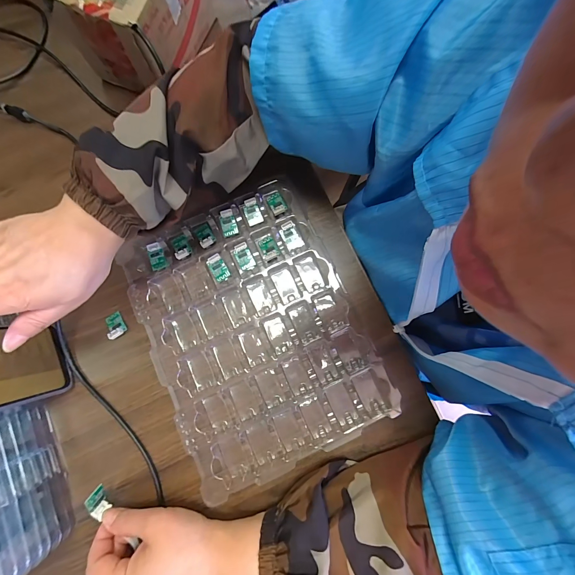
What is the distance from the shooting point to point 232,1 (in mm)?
365

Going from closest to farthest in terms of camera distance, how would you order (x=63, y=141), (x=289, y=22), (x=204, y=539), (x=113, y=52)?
(x=289, y=22) → (x=204, y=539) → (x=113, y=52) → (x=63, y=141)

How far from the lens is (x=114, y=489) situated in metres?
0.28

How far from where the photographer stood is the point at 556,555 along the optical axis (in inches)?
6.78

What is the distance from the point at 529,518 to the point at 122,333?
37.0 centimetres

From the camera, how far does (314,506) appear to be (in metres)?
0.23

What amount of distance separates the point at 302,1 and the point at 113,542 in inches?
18.56

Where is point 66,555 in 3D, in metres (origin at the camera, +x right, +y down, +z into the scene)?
(-0.212, 0.256, 0.269)

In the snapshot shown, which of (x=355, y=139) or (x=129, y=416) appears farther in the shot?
(x=129, y=416)

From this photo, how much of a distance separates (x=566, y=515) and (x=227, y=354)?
0.27 m

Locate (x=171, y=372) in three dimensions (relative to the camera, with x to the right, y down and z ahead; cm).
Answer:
(-12.4, 9.1, 30.0)

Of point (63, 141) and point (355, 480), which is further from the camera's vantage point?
point (63, 141)

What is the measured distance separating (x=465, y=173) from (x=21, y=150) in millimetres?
474

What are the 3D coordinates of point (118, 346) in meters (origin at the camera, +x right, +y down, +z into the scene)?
(-0.184, 0.065, 0.307)

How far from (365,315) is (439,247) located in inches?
5.35

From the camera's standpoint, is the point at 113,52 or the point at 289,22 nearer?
the point at 289,22

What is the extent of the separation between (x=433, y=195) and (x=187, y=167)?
0.19 metres

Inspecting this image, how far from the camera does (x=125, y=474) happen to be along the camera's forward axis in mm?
282

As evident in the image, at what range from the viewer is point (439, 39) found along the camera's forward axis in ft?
0.52

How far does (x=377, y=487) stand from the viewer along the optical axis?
0.24m

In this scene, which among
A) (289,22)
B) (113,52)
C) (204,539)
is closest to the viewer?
(289,22)

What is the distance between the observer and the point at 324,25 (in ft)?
0.66

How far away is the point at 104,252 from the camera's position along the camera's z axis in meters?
0.23
